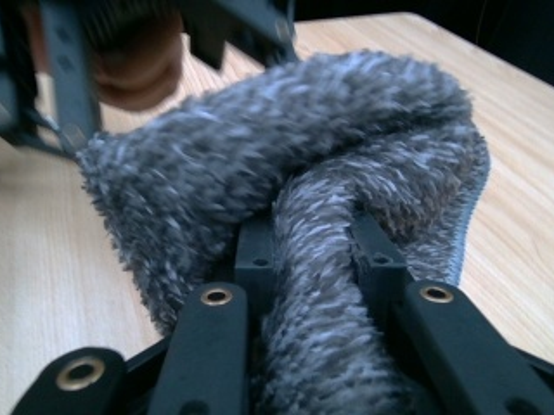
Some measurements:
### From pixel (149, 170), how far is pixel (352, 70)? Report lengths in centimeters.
It's about 5.7 centimeters.

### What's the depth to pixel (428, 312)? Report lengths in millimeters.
Looks like 65 millimeters.

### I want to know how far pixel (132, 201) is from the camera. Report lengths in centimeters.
Roughly 8.8 centimeters from the viewpoint.

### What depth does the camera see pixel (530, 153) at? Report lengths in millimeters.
It's 357 millimeters away.

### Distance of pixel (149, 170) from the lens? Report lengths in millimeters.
It's 87 millimeters away.

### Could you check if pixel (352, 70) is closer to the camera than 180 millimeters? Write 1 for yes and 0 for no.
1

